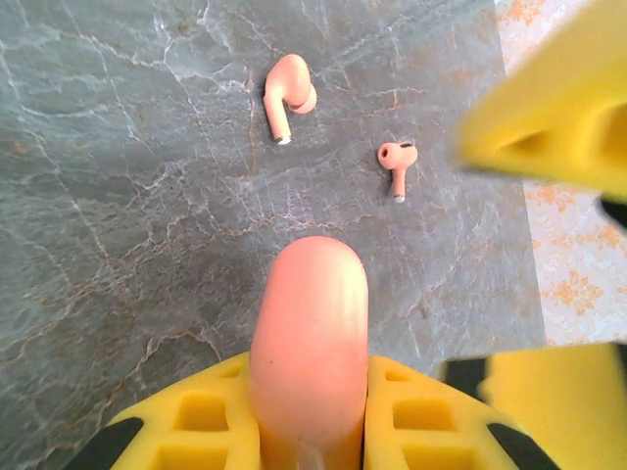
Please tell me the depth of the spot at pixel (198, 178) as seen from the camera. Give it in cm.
about 11.5 cm

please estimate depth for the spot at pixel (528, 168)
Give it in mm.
about 67 mm

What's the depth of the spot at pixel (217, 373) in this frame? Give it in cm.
about 7.6 cm

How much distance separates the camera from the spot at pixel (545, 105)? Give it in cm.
about 6.1 cm

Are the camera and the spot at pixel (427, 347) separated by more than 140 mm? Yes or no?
yes

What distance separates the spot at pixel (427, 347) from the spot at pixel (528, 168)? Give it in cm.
about 17.3 cm

